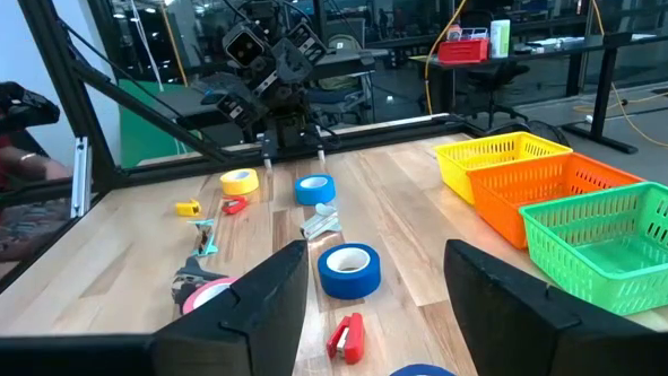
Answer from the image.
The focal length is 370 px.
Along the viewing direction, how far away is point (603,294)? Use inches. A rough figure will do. ~10 inches
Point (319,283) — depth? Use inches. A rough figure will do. ~15 inches
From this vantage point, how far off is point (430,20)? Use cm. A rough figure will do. ~290 centimeters
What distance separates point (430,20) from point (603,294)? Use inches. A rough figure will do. ~120 inches
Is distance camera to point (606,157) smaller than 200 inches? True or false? True
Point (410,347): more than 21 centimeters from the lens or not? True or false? True
